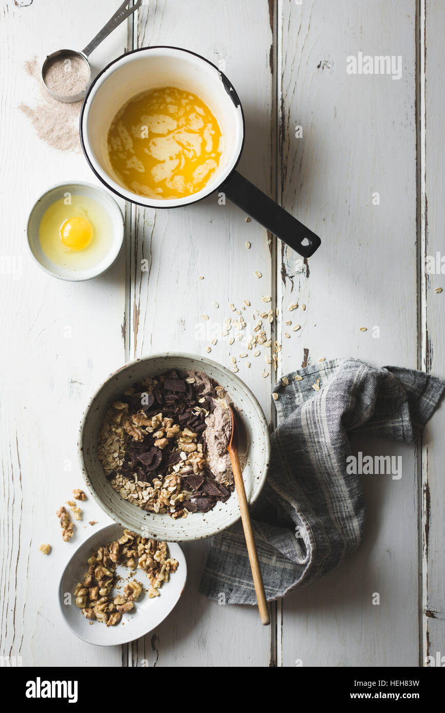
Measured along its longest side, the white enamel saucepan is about 11.2 inches.
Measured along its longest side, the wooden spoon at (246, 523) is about 8.4 inches.
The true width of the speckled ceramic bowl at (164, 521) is 7.4 inches.
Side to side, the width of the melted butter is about 4.8 inches.
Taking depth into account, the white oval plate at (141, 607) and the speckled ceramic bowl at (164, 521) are 4.8 inches apart.
